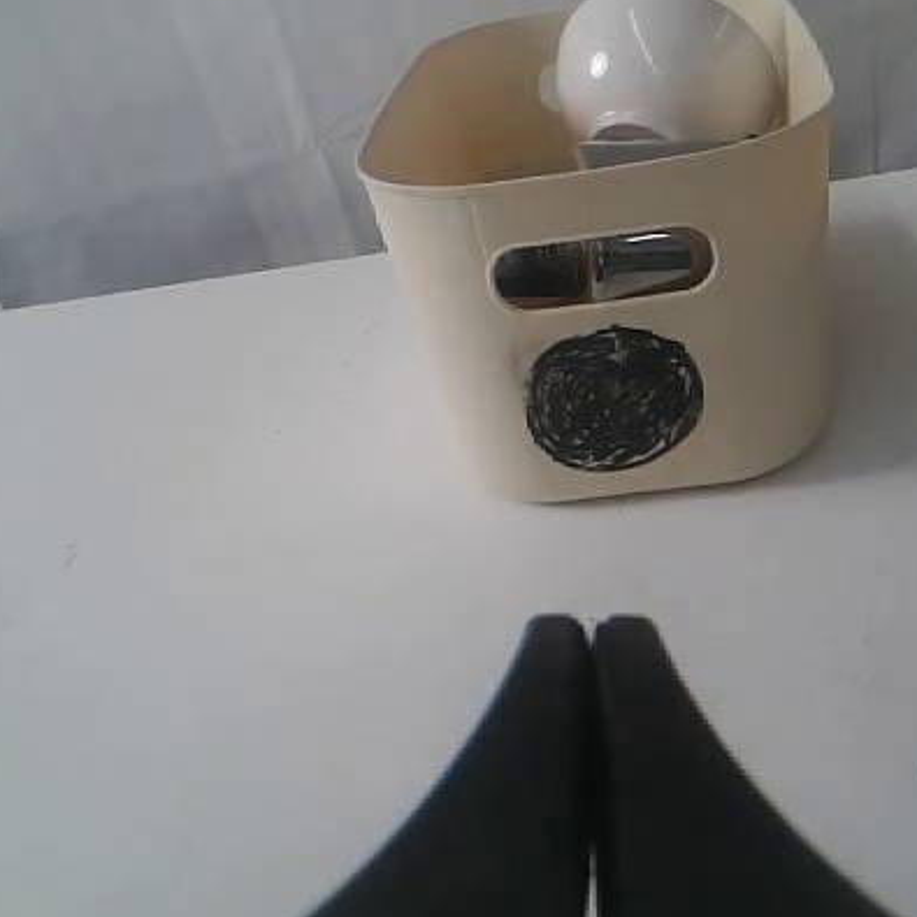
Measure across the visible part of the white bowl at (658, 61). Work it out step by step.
True span: about 10.1 cm
Edge pixels: (558, 62), (771, 62)
Span in pixels = 771 - 558 = 213 px
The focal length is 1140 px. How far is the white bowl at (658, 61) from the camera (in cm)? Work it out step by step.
Depth = focal length * true span / span in pixels = 1140 * 10.1 / 213 = 54.1 cm
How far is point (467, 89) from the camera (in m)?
0.58
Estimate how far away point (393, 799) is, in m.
0.34
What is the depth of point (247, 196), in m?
0.79
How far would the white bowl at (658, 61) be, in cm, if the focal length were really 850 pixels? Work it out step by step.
Depth = focal length * true span / span in pixels = 850 * 10.1 / 213 = 40.3 cm
